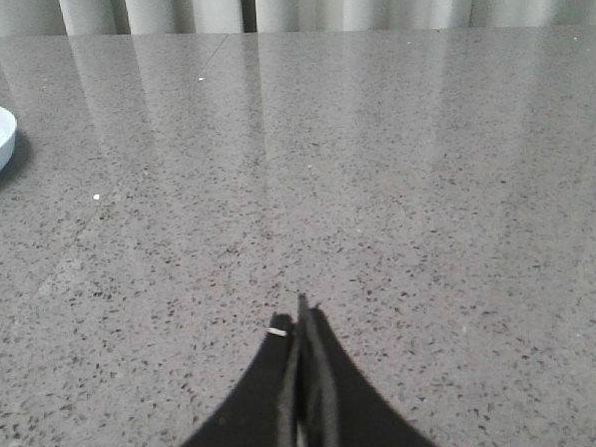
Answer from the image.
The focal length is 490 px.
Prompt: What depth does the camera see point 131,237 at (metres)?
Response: 0.258m.

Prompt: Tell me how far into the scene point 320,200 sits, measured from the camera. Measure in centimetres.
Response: 28.4cm.

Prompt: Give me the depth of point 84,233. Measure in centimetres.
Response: 26.2cm.

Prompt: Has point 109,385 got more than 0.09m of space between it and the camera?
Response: Yes.

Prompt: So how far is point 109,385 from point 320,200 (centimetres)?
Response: 15.0cm.

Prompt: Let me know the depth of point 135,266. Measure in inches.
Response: 9.3in.

